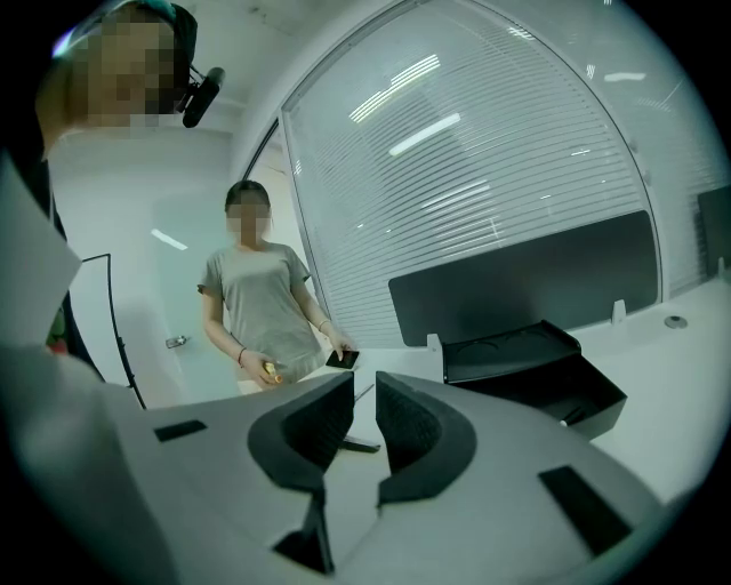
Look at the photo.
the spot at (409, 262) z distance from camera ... 53 cm.
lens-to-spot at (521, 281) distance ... 33 cm.
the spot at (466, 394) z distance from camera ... 7 cm.
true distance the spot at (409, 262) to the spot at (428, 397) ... 49 cm.
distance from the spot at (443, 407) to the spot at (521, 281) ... 44 cm.
